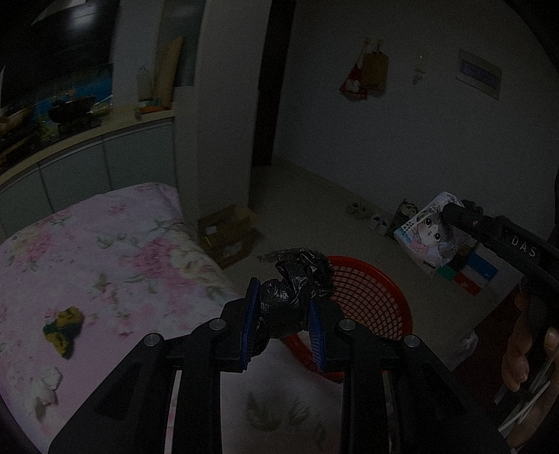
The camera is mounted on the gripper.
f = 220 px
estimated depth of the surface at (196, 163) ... 88.4 centimeters.
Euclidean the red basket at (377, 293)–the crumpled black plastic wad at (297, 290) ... 30.0 centimeters.
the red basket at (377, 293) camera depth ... 34.8 centimeters.
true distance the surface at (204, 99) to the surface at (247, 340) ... 92.2 centimeters.
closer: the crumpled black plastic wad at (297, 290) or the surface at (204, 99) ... The crumpled black plastic wad at (297, 290).
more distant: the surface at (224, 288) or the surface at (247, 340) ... The surface at (224, 288).
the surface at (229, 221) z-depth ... 108.8 centimeters.
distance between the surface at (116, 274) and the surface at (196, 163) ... 76.2 centimeters.
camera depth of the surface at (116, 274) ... 23.2 centimeters.
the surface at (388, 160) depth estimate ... 158.9 centimeters.
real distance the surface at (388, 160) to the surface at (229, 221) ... 139.8 centimeters.
